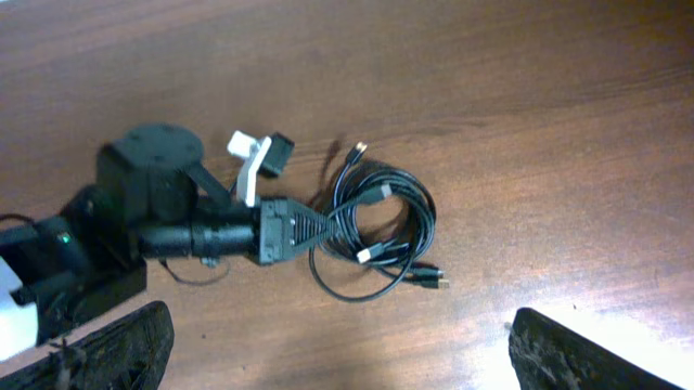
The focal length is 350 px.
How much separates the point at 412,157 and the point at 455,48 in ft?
0.56

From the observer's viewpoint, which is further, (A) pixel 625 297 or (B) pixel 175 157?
(A) pixel 625 297

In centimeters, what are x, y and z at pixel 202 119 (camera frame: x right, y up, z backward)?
(-20.2, 10.7, -50.0)

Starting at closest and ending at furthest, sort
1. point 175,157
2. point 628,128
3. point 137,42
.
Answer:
point 175,157, point 628,128, point 137,42

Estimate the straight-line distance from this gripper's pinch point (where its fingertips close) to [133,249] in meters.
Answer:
0.23

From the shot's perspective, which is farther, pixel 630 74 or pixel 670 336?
pixel 630 74

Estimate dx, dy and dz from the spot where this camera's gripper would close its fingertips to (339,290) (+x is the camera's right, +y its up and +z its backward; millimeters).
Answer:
(-4, -80, -323)

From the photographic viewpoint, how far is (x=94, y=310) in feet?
0.82

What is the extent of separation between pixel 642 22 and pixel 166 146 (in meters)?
0.58

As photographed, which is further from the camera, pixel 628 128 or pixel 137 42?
pixel 137 42

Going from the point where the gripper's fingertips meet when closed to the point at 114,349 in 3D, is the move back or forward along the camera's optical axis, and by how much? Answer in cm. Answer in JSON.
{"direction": "back", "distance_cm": 2.4}

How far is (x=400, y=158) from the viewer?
1.470ft

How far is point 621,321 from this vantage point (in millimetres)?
374

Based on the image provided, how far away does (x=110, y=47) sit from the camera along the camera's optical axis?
0.56 meters

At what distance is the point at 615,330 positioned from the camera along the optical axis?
0.37 m

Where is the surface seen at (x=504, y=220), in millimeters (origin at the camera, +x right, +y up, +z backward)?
(190, -31, -414)

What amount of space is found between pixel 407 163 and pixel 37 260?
14.36 inches

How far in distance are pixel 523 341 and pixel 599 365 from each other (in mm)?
25

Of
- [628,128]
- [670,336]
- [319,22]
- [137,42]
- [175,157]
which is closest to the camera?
[175,157]

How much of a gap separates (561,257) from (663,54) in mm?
294

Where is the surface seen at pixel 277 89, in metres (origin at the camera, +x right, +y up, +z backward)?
(-0.094, 0.148, -0.497)

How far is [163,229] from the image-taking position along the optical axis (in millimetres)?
279

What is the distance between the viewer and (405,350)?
0.39m

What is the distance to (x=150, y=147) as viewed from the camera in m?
0.25

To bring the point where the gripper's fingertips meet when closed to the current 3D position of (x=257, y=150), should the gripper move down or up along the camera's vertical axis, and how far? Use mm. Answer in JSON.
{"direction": "up", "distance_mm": 79}

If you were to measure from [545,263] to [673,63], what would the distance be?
0.30 metres

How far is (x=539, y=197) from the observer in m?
0.41
